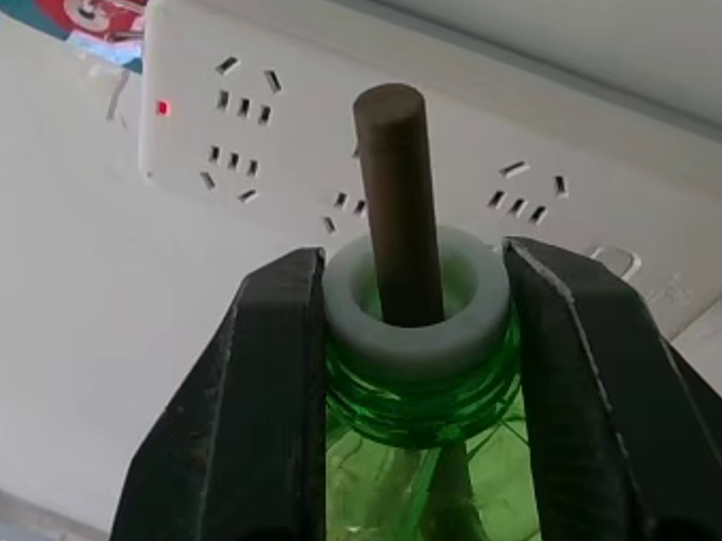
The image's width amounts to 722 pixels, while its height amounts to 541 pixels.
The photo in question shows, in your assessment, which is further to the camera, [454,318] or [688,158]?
[688,158]

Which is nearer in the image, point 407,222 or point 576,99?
point 407,222

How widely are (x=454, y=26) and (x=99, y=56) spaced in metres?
0.13

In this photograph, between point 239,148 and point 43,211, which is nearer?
point 239,148

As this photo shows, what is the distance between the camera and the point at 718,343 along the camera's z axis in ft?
1.04

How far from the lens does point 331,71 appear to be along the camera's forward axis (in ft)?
0.72

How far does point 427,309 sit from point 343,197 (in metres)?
0.17

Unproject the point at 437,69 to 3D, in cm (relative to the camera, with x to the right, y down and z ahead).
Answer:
(2.0, -5.2, 21.4)

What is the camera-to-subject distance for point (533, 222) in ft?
0.80

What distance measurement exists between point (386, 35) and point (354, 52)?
10 mm

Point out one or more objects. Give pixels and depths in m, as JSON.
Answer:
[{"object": "translucent green plastic bottle", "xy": [418, 495], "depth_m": 0.095}]

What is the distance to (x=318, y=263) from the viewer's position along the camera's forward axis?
94 mm

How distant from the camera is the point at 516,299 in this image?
3.69 inches

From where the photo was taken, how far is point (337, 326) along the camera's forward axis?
0.286 feet

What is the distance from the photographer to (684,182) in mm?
223

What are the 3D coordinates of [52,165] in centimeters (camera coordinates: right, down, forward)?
(-13.0, -4.4, 34.5)

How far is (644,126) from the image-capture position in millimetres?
215

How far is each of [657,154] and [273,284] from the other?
162 mm
